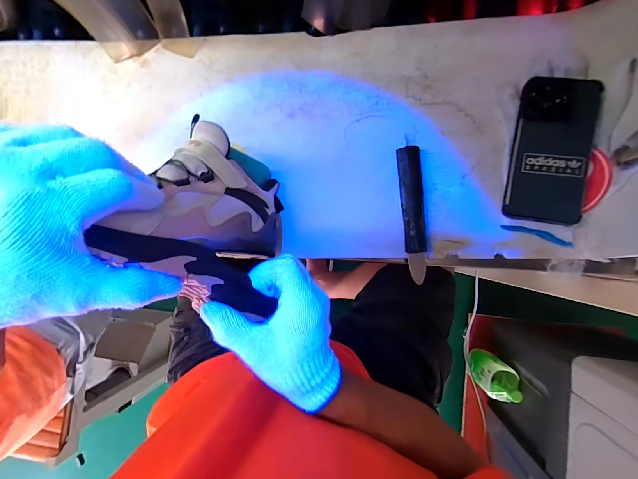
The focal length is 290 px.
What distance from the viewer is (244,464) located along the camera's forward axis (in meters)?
0.235

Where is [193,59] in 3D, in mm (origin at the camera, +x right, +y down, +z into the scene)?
(-173, -248, 404)

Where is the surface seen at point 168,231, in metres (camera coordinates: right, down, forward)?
(-0.115, -0.006, 0.223)

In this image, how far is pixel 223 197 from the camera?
28.8cm

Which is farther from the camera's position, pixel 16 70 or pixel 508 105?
pixel 16 70

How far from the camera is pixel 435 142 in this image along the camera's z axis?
1.211ft

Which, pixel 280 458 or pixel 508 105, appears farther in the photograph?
pixel 508 105

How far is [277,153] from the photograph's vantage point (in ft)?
1.292

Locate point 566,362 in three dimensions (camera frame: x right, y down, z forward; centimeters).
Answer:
(49.4, 24.5, 58.4)

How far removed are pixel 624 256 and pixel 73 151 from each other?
0.490m

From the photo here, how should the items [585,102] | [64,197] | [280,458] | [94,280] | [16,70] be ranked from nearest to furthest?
[64,197]
[94,280]
[280,458]
[585,102]
[16,70]

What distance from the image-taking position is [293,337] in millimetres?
259

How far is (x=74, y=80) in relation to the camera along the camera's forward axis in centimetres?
42.4

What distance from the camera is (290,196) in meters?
0.392

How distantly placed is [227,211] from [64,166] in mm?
132

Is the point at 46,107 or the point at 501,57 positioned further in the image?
the point at 46,107

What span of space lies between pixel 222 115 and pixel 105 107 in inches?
7.10

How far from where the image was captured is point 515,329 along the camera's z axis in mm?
806

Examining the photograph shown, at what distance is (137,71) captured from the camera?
415 millimetres

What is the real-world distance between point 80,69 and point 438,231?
1.805ft

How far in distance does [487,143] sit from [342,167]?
0.178 metres

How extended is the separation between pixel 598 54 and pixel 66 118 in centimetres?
69.0

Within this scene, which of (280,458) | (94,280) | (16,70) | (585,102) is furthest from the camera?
(16,70)
